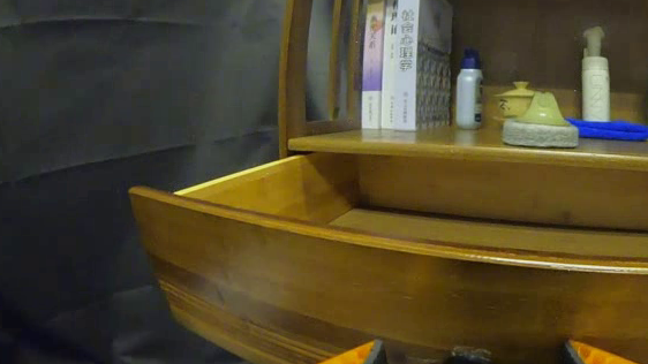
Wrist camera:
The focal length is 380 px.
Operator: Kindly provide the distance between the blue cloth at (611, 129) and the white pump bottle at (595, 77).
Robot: Close to 125 millimetres.
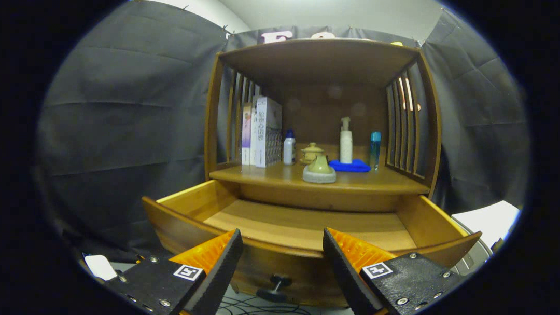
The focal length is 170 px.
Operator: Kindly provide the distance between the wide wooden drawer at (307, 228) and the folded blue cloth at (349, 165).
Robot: Close to 253 millimetres.
